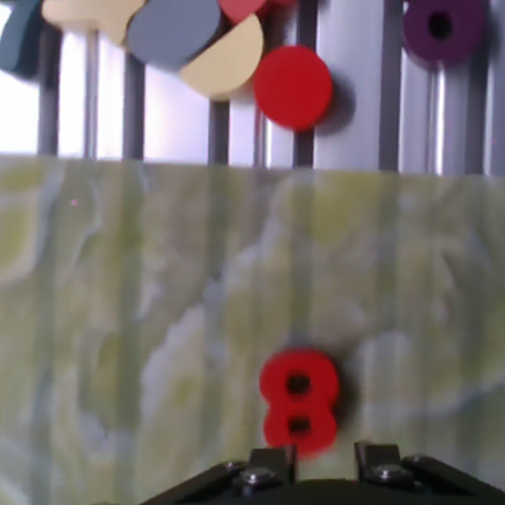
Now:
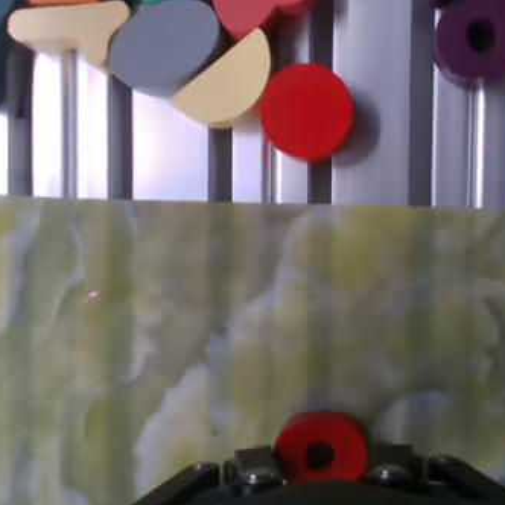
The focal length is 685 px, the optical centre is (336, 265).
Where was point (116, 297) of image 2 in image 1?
[127, 245]
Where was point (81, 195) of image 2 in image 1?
[100, 156]
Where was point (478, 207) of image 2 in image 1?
[438, 172]
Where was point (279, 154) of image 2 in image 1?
[269, 124]
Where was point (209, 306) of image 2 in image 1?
[206, 254]
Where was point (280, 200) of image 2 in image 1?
[269, 163]
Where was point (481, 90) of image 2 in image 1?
[441, 72]
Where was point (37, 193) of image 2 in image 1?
[62, 154]
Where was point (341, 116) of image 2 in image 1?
[322, 92]
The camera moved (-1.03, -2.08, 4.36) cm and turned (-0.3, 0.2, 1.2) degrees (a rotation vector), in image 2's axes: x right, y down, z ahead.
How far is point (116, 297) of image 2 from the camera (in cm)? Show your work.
In image 1: (127, 245)
Lens distortion: small
Corrected for the turn = (127, 245) rotated by (0.3, -0.2, -1.2) degrees = (124, 246)
Disparity in y = 246 - 297 = -51 px
Pixels from centre = 246 - 265 = -19 px
Depth = (focal length * move down - pixels from centre * move ahead) / disparity = (685 * (-2.08) - (-19) * 4.36) / (-51) = (-1424.8 - (-82.84)) / (-51) = -1341.96 / (-51) = 26.3 cm
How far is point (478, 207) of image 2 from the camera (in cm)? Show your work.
In image 1: (438, 172)
Lens distortion: small
Corrected for the turn = (438, 172) rotated by (0.3, -0.2, -1.2) degrees = (434, 166)
Disparity in x = 434 - 478 = -44 px
Pixels from centre = 434 - 336 = 98 px
Depth = (focal length * move right - pixels from centre * move ahead) / disparity = (685 * (-1.03) - 98 * 4.36) / (-44) = (-705.55 - 427.28) / (-44) = -1132.83 / (-44) = 25.7 cm
